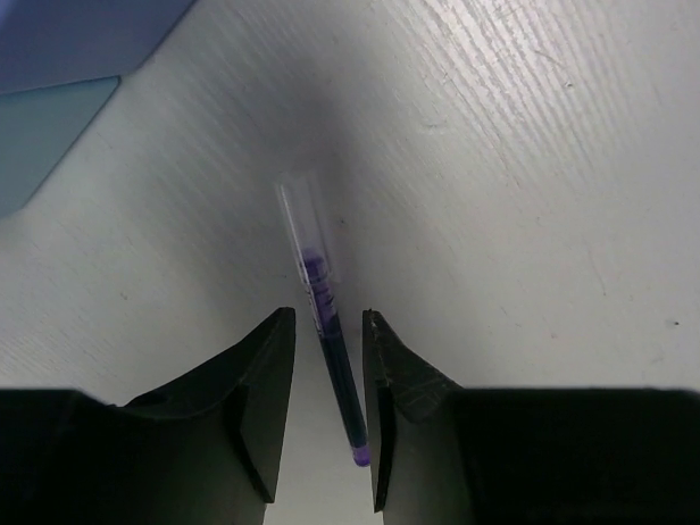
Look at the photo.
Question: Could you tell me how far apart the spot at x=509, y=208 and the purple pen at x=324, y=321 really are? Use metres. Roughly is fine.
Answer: 0.08

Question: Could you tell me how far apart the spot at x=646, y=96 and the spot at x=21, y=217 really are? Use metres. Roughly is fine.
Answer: 0.23

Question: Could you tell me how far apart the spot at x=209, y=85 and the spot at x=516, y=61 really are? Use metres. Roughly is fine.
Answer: 0.10

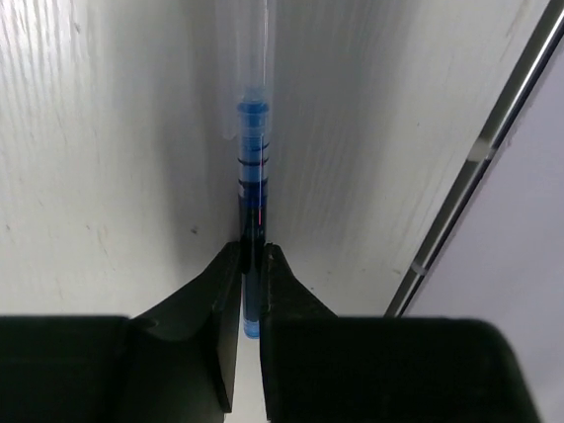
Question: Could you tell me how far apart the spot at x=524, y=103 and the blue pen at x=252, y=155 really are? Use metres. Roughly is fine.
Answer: 0.10

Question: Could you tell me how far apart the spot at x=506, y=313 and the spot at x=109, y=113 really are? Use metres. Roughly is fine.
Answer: 0.24

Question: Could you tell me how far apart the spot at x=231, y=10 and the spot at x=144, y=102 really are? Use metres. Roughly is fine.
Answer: 0.03

